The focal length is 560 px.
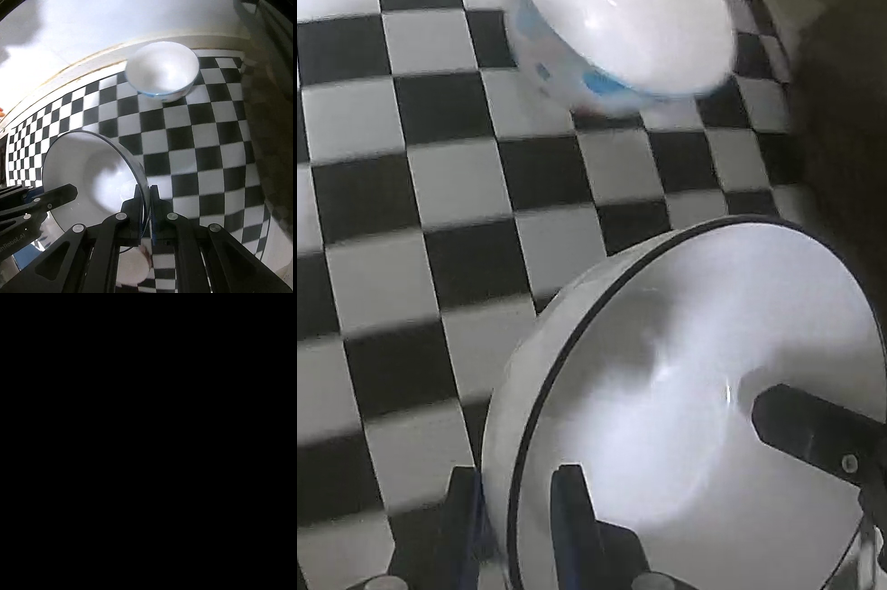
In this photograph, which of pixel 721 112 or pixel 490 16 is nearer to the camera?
pixel 490 16

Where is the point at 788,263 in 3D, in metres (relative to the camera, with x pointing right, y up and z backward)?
(0.058, 0.010, -0.154)

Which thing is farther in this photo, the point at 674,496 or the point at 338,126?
the point at 338,126

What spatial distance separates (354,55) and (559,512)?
225 mm

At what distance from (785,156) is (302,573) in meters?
0.367

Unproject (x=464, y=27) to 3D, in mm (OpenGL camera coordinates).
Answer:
(-61, 137, -252)

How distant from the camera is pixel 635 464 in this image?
16.8 cm

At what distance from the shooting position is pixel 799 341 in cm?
16.6

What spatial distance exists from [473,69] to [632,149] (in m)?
0.093

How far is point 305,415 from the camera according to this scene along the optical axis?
20.2cm

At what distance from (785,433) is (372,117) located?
0.212 metres

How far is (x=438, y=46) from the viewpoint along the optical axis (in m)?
0.244

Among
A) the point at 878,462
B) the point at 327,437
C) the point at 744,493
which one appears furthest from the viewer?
the point at 327,437

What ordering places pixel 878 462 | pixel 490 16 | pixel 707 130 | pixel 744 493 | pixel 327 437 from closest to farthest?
pixel 878 462
pixel 744 493
pixel 327 437
pixel 490 16
pixel 707 130

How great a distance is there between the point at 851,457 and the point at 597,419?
8.1 cm

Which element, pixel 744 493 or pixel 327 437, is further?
pixel 327 437

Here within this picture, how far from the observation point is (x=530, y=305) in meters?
0.254

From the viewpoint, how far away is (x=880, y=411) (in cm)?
16.2

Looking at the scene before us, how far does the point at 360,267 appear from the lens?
8.65 inches

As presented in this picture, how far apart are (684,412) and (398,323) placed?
0.127 metres

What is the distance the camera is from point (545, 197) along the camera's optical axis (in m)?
0.263

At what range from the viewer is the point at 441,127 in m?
0.242

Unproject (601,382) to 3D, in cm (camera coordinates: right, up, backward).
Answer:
(0.3, -2.6, -16.3)
